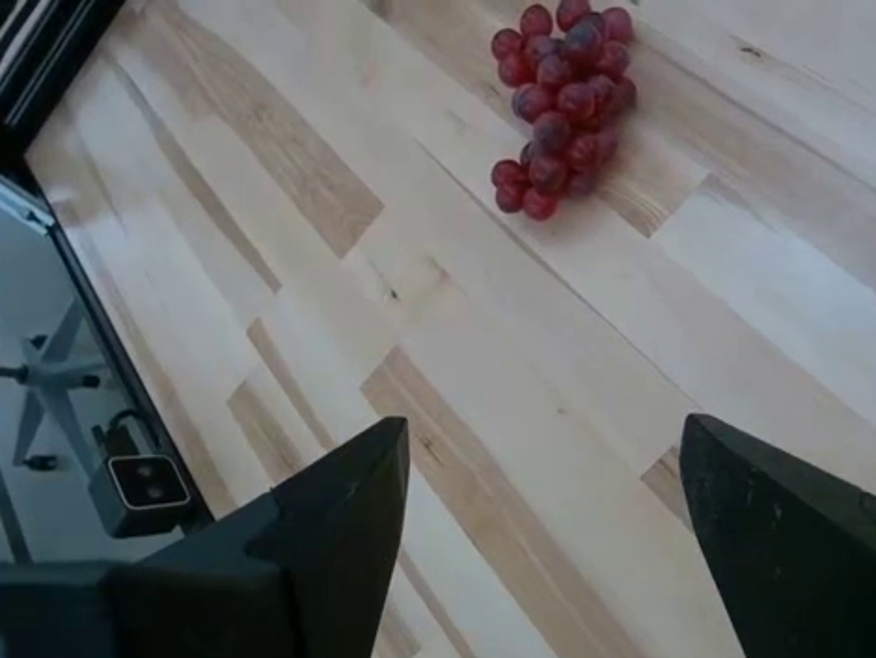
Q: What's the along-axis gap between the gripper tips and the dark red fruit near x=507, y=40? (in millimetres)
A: 269 millimetres
